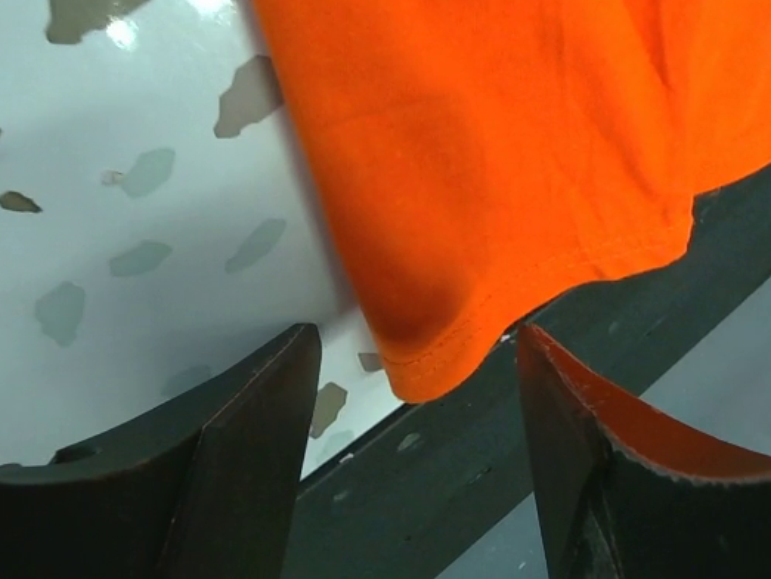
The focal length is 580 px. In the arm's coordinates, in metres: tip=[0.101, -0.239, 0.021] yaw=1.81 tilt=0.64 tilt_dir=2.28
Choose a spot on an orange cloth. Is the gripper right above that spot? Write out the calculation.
Orange cloth: at (517, 118)
Spot straight below the gripper: (399, 316)
Error right in the image: about 0.039 m
Error up in the image: about 0.046 m
Image right, in the arm's axes = (cos(yaw), sin(yaw)) = (cos(1.81), sin(1.81)) = (-0.237, 0.972)
Image up, in the arm's axes = (-sin(yaw), cos(yaw)) = (-0.972, -0.237)
Move = error right * image right + error up * image up = 0.039 * (-0.237, 0.972) + 0.046 * (-0.972, -0.237) = (-0.054, 0.027) m
Goal = tip + move = (0.101, -0.239) + (-0.054, 0.027) = (0.047, -0.212) m
Length of the move = sqrt((-0.054)^2 + 0.027^2) = 0.060 m
Lined up (within 0.02 m)? 0.060 >= 0.02, so no
